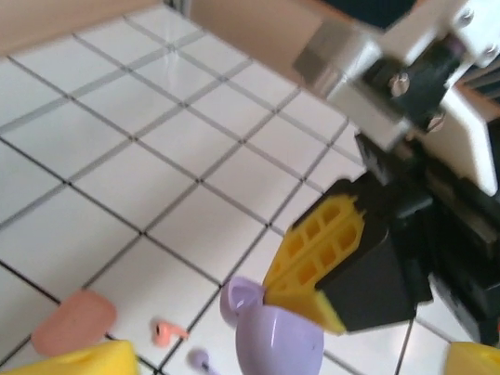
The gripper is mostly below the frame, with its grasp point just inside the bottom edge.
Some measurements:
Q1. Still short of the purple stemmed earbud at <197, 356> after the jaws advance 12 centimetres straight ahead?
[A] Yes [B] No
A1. A

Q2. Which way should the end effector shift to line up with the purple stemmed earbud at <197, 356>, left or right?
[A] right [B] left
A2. B

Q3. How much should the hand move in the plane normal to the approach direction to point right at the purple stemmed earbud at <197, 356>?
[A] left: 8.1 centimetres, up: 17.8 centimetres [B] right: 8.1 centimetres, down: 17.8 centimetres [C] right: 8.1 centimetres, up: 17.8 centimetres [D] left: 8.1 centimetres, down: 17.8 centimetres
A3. D

